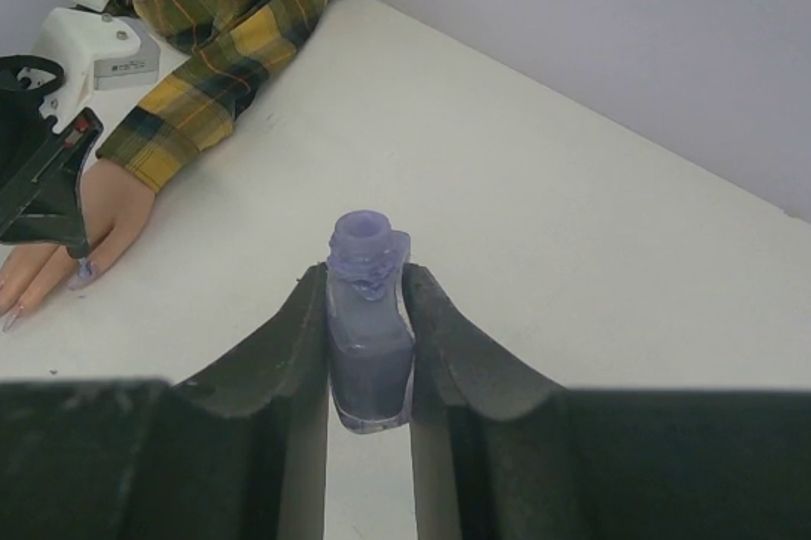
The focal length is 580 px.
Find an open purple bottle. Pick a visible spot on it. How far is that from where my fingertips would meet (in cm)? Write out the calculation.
Where the fingertips would meet: at (371, 282), depth ≈ 14.9 cm
Open purple bottle: at (369, 348), depth ≈ 11.3 cm
Ahead = object depth - fingertip depth = 11.3 - 14.9 = -3.6 cm
Right of the fingertips ≈ 0.0 cm
Down from the fingertips ≈ 0.9 cm
Straight-line distance = √(ahead² + right² + down²) = √((-3.6)² + 0.0² + 0.9²) = 3.7 cm
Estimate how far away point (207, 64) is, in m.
0.575
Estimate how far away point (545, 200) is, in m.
0.512
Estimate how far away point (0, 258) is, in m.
0.493
